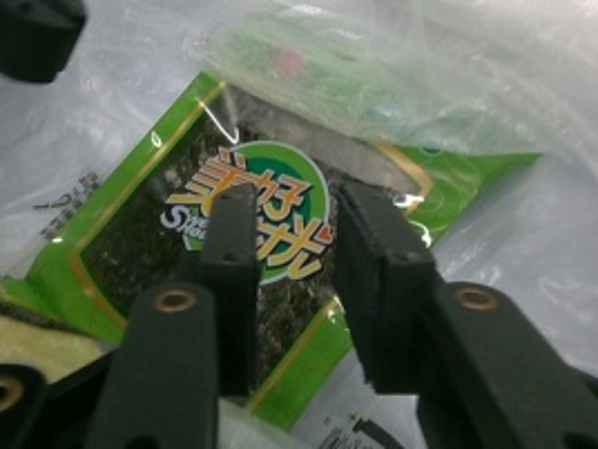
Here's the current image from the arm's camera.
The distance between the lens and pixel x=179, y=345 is 6.0 cm.
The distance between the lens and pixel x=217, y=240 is 8.1 cm.
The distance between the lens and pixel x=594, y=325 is 14.4 cm.
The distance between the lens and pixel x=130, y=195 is 17.1 cm.
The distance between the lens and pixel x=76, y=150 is 20.5 cm.
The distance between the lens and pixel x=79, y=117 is 21.0 cm.
